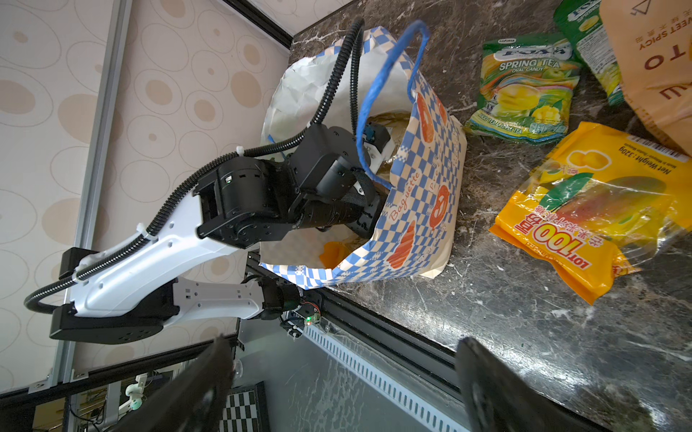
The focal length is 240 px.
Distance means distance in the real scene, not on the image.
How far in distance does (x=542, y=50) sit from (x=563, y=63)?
3.3 cm

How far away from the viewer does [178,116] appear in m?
0.682

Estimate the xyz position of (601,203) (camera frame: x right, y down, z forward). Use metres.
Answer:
(0.278, -0.011, 0.263)

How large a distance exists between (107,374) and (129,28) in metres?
0.806

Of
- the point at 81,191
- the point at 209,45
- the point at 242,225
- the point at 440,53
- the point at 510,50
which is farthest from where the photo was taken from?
the point at 209,45

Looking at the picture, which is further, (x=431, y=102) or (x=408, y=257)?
(x=408, y=257)

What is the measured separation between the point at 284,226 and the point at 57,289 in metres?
0.264

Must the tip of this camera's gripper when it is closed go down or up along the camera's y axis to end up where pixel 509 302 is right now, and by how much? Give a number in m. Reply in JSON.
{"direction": "down", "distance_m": 0.072}

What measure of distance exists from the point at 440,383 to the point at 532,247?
0.262 meters

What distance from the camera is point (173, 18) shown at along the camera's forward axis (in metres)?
0.653

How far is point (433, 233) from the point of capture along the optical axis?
28.4 cm

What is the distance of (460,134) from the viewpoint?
1.240ft

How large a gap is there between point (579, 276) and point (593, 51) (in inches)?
10.39

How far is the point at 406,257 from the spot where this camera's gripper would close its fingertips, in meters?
0.173

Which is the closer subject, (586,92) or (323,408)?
(586,92)

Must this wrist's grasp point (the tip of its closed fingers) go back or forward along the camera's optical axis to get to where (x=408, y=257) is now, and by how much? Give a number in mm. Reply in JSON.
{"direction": "forward", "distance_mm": 166}

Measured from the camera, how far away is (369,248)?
211 millimetres

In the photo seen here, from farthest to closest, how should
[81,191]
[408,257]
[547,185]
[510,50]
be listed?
[81,191], [510,50], [547,185], [408,257]

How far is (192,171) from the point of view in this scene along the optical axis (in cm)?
72.3

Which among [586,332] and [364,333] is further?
[364,333]

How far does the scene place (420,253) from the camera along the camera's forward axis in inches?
10.89

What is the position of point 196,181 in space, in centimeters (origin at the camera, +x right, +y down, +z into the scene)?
(-15.4, -3.1, 25.1)

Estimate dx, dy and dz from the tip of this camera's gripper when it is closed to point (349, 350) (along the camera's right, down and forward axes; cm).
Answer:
(1.0, 23.3, 44.0)

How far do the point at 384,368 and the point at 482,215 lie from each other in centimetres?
32.7

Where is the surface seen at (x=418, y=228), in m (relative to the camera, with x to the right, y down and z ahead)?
(0.074, 0.014, 0.246)

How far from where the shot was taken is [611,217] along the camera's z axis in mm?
261

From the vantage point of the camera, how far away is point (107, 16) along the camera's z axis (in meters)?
0.560
